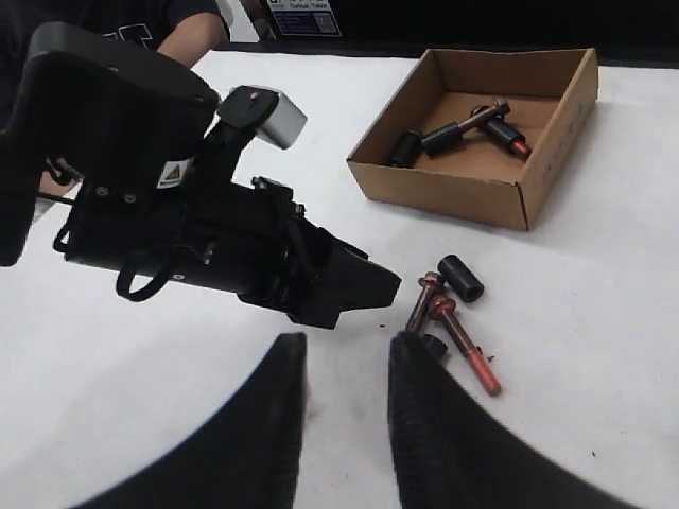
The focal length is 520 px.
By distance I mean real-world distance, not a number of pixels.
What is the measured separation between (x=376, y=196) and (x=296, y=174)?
0.370ft

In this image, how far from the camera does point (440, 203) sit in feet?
1.36

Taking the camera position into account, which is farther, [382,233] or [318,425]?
[382,233]

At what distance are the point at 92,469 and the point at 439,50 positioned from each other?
0.46m

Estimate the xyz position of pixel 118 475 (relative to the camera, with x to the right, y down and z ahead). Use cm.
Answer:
(-16.5, 18.0, 38.8)

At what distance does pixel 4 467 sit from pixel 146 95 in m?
0.40

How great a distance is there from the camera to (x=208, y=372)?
1.369 ft

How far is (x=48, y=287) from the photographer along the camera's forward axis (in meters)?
0.58

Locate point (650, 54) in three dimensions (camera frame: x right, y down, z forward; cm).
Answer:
(26.8, -15.4, 45.4)

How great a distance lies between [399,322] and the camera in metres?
0.38

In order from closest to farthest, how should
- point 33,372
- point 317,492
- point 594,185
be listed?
point 317,492, point 594,185, point 33,372

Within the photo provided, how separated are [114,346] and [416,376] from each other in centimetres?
45.0

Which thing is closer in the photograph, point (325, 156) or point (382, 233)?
point (382, 233)

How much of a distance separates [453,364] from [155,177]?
0.22 m

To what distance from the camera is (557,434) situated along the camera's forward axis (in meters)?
0.29

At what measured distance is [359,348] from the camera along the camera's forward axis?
0.38 metres

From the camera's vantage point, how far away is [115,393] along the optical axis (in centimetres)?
44.1

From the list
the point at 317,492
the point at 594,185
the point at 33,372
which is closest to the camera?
the point at 317,492

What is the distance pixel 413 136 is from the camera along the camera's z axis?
0.47 metres

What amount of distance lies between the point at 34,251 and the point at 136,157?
0.51m

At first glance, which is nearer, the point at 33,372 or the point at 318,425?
the point at 318,425

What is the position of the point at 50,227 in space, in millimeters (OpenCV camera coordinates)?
(-367, -6, 660)

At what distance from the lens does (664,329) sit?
309 millimetres
